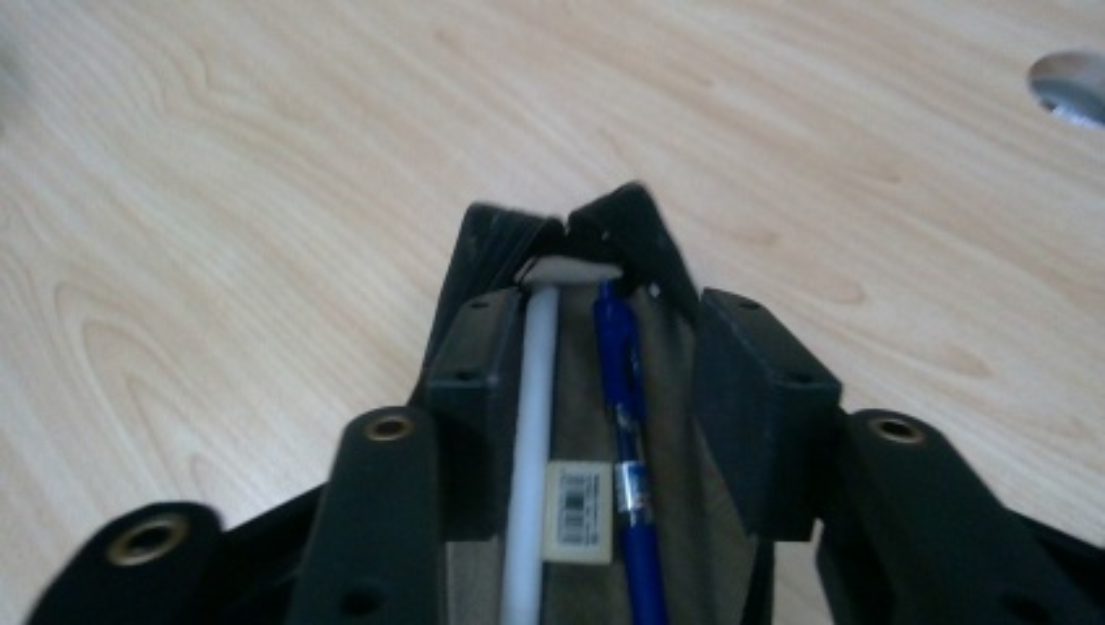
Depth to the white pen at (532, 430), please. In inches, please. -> 7.8 in, roughly.
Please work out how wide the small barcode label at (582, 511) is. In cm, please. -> Best guess: 2.2 cm.
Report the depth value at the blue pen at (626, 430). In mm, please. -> It's 203 mm away.
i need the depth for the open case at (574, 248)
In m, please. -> Around 0.198 m.
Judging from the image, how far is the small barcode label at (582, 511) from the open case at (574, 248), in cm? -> Roughly 9.0 cm in a straight line.
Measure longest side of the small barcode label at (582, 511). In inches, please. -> Roughly 1.3 in.
